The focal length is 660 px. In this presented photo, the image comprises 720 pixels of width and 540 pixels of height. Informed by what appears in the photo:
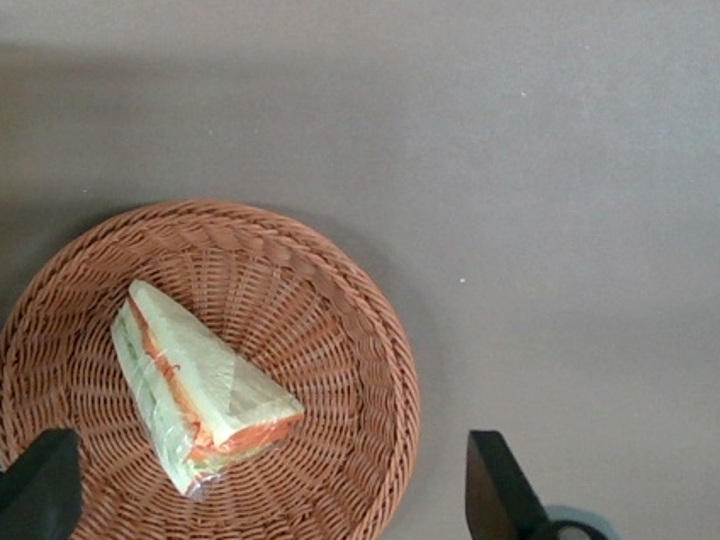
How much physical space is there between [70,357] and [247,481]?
0.16 metres

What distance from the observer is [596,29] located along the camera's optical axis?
0.47m

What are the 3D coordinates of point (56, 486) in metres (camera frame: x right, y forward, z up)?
(-0.063, 0.136, -0.045)

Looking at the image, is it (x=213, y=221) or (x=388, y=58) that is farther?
(x=388, y=58)

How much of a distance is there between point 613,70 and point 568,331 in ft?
0.63

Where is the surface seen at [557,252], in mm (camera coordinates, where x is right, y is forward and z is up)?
(145, 493, 14)

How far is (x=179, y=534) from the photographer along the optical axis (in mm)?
503

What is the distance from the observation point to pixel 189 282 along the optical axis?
470 millimetres

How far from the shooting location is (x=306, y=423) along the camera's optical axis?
494mm

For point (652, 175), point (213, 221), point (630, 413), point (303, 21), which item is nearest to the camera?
point (213, 221)

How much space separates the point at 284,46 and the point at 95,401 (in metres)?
0.29

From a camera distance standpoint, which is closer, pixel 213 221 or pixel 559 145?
pixel 213 221

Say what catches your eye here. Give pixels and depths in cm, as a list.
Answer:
- round brown wicker basket (376, 325): 44.5 cm
- sandwich (196, 391): 39.0 cm

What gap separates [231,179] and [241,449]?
19.0cm

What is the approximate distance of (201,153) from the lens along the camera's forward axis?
47.0cm

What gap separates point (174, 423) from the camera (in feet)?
1.26

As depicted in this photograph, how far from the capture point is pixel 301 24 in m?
0.46

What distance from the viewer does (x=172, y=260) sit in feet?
1.54
